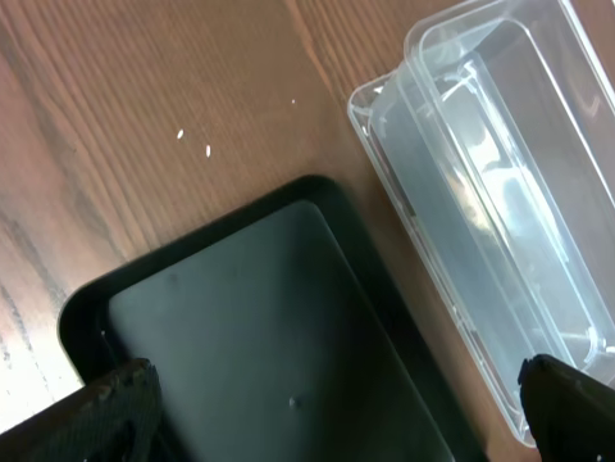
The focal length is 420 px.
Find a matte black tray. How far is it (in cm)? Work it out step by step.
Position in the image: (259, 308)
Endpoints: (159, 438), (405, 309)
Size in pixels = sqrt((405 - 159)**2 + (438 - 309)**2) = 278 px
Physical size ~ 18.8 cm
Depth = focal length * physical size / size in pixels = 420 * 18.8 / 278 = 28.4 cm
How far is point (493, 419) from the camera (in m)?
0.34
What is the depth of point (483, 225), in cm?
25.5
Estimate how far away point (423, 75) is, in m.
0.23
